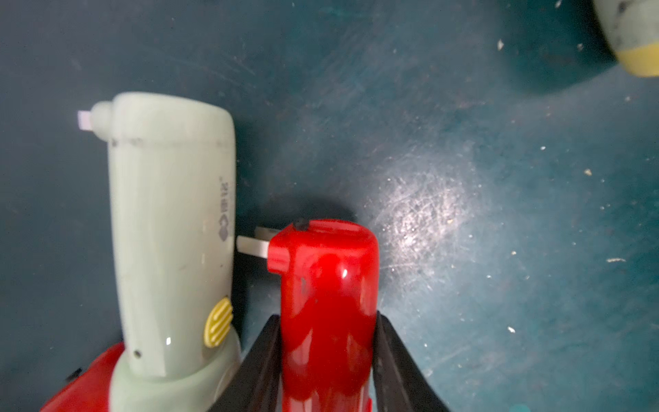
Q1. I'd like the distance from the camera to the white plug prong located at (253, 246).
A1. 10.0 cm

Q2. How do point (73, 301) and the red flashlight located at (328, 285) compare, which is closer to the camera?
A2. the red flashlight located at (328, 285)

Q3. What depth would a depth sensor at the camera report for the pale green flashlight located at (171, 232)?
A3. 7.0 cm

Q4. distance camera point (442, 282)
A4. 10.6 cm

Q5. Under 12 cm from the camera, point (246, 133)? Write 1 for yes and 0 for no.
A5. 1

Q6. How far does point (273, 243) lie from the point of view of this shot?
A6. 7.9 cm

